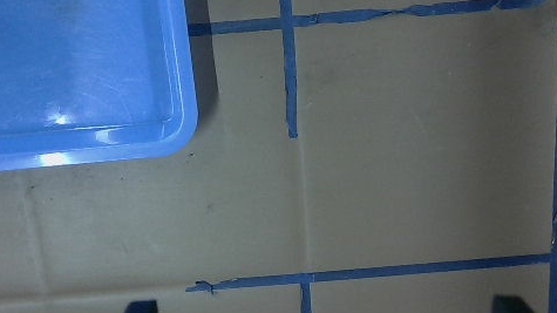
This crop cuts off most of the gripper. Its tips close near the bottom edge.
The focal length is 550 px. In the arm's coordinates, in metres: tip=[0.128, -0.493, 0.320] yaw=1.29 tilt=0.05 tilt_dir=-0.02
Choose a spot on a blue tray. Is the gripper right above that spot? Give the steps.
Blue tray: pixel (48, 54)
Going straight down, the gripper lands at: (291, 122)
Gap right in the picture: about -0.206 m
Gap up in the picture: about 0.065 m
Picture right, in the arm's axes = (cos(yaw), sin(yaw)) = (cos(1.29), sin(1.29)) = (0.277, 0.961)
Picture up, in the arm's axes = (-sin(yaw), cos(yaw)) = (-0.961, 0.277)
Move = gap right * picture right + gap up * picture up = -0.206 * (0.277, 0.961) + 0.065 * (-0.961, 0.277) = (-0.120, -0.180) m
New position = tip + move = (0.128, -0.493) + (-0.120, -0.180) = (0.008, -0.673) m
Distance to move = sqrt((-0.120)^2 + (-0.180)^2) = 0.216 m
Lined up (within 0.02 m)? 0.216 >= 0.02, so no
